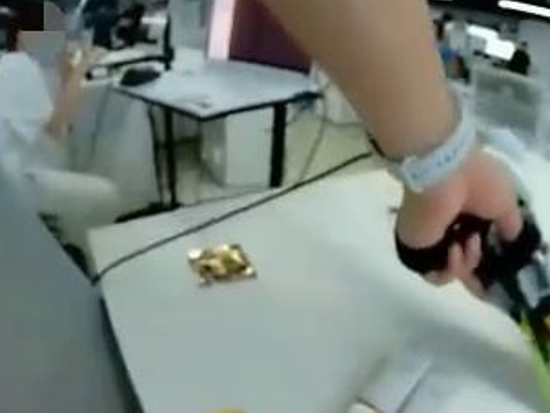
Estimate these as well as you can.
From the camera's point of view, which is nearer: the point at (481, 226) or the white table located at (292, 315)? Reply in plain English.
The point at (481, 226) is the nearer one.
Is the small white tube located at (390, 397) set back farther from the camera than the person located at (30, 97)?
no
How far back from the lens is the small gold packet located at (223, 262)? Reply in plain English.
Roughly 0.419 meters.
I want to know how far the point at (365, 333) is from the camera. Reply in plain English.
Maybe 0.327 meters.
Note to self: check how much farther the point at (44, 70) is from the camera than the point at (350, 352). Reply in plain English.
Depth difference is 0.800 meters.
Tell me whether the point at (181, 344) is closer to the camera than the point at (390, 301).
yes
What's the range from the camera to the point at (494, 242)? Reply in plain English.
It's about 0.259 meters away.
